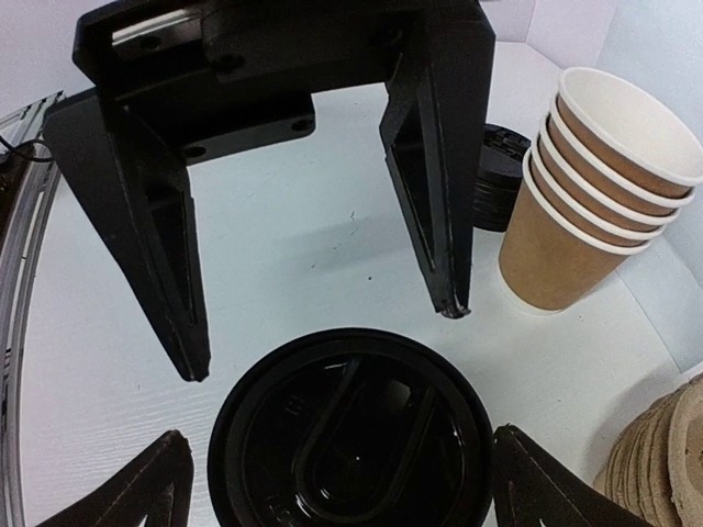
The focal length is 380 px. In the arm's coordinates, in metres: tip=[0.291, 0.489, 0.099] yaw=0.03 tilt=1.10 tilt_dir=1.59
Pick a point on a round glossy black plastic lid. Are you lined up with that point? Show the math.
Round glossy black plastic lid: pixel (349, 439)
Spot straight below the gripper: (341, 456)
Error right in the image: about 0.002 m
Error up in the image: about 0.005 m
Image right, in the arm's axes = (cos(yaw), sin(yaw)) = (cos(0.03), sin(0.03)) = (1.000, 0.030)
Image up, in the arm's axes = (-sin(yaw), cos(yaw)) = (-0.030, 1.000)
Move = error right * image right + error up * image up = 0.002 * (1.000, 0.030) + 0.005 * (-0.030, 1.000) = (0.002, 0.005) m
New position = tip + move = (0.291, 0.489) + (0.002, 0.005) = (0.293, 0.494) m
Distance to move = sqrt(0.002^2 + 0.005^2) = 0.005 m
Lined up (within 0.02 m)? 0.005 < 0.02, so yes
